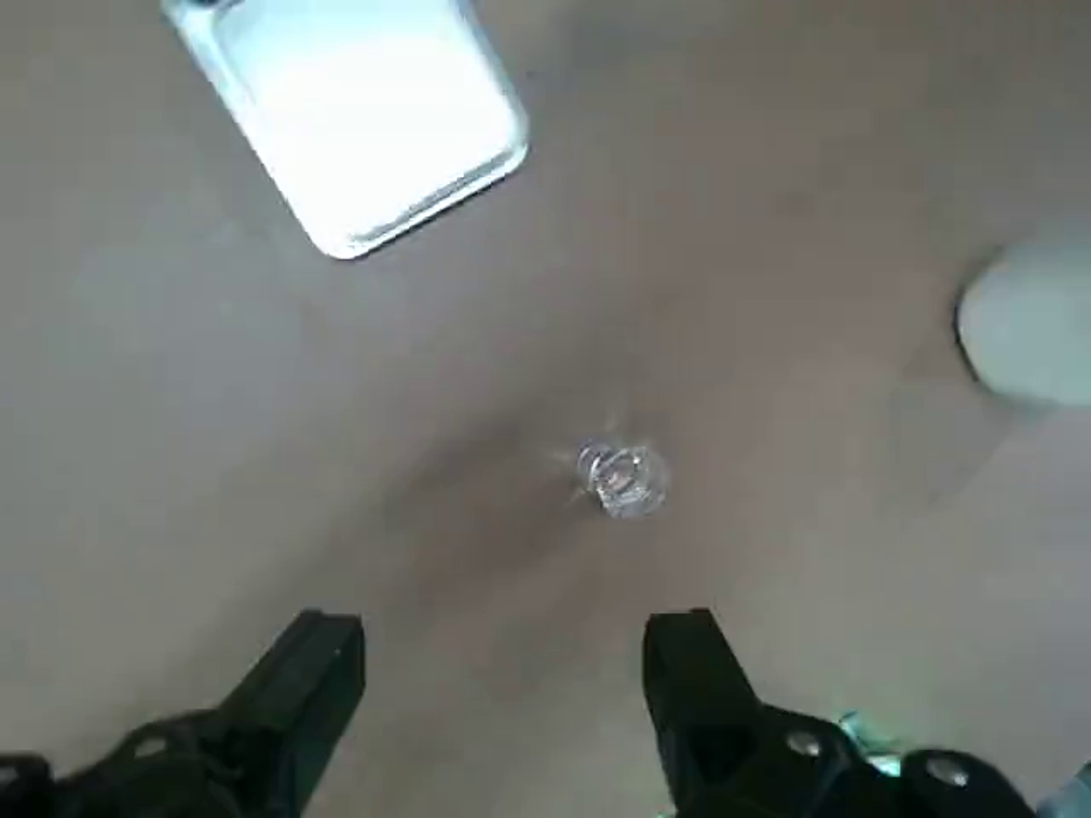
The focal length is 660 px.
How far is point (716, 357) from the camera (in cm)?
51.6
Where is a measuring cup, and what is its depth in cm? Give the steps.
Location: (617, 478)
Endpoints: (622, 443), (622, 517)
Apparent size = 517 − 443 = 74 px
Real size ≈ 5.7 cm
Distance = focal length × real size ÷ apparent size = 660 × 5.7 ÷ 74 = 50.8 cm
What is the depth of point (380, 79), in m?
0.397
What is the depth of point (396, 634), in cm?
47.1
